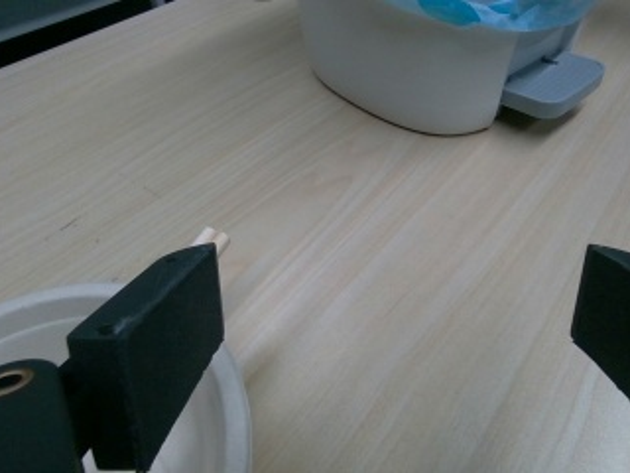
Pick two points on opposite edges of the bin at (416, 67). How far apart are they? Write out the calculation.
Physical size ≈ 19.5 cm
Edge pixels: (310, 56), (598, 86)
Size in pixels = √((598 − 310)² + (86 − 56)²) = 290 px
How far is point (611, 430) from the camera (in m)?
0.153
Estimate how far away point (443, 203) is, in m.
0.236
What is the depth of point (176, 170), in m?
0.269
